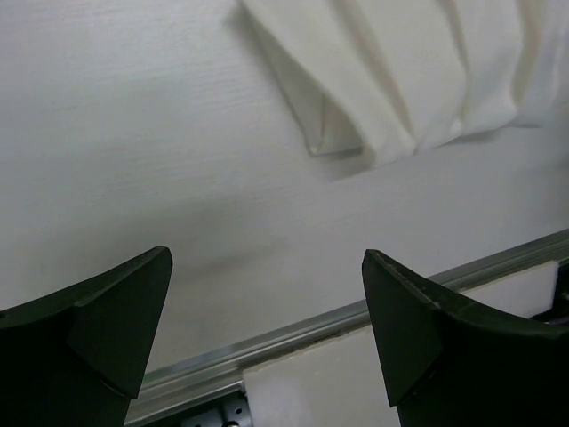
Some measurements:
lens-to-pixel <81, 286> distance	10 cm.
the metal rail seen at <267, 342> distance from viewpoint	33 cm.
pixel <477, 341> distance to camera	6 cm.
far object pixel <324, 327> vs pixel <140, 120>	Pixel <324, 327>.
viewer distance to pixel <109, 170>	24 cm.
